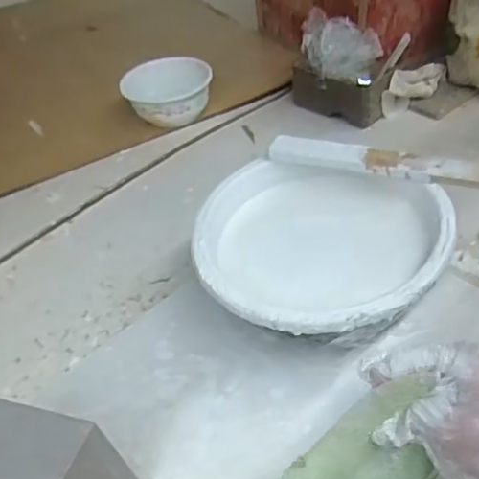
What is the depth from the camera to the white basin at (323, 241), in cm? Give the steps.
Edge pixels: (193, 228), (445, 268)
True size across the view ≈ 22.9 cm
Apparent size = √((445 - 193)² + (268 - 228)²) = 255 px
Focal length ≈ 550 px
Depth = focal length × true size / apparent size = 550 × 22.9 / 255 = 49.4 cm
